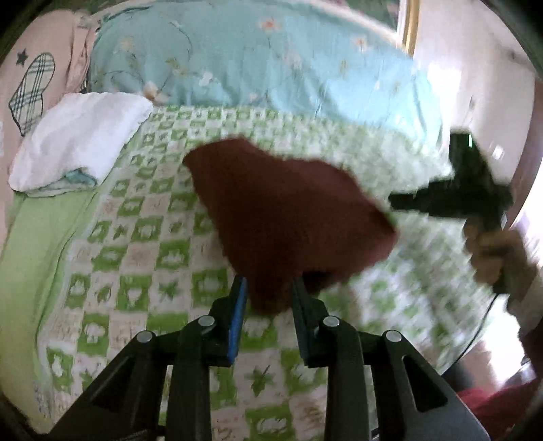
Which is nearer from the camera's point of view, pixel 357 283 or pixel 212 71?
pixel 357 283

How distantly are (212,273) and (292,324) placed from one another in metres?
0.095

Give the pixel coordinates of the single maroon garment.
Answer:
(288, 210)

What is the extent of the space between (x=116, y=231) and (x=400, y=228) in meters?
0.446

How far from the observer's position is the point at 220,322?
0.076m

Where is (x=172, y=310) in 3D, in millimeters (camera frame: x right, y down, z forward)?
(-88, 77, 170)

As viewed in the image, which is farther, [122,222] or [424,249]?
[424,249]

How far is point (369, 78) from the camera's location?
20.56 inches

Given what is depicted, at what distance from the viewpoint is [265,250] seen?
6.03 inches

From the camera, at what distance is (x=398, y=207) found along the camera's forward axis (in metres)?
0.235

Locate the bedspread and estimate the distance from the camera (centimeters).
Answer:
[143, 244], 21.8 centimeters

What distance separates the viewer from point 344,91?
542mm

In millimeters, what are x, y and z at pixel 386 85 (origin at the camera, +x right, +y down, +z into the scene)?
(442, -523, 547)

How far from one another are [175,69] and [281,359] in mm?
650

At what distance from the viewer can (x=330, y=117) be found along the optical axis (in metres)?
0.592

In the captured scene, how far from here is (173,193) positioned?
0.293 m

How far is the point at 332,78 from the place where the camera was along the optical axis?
0.509 metres

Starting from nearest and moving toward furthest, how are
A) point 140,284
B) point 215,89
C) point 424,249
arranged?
point 140,284 → point 424,249 → point 215,89

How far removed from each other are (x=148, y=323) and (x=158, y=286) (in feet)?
0.138
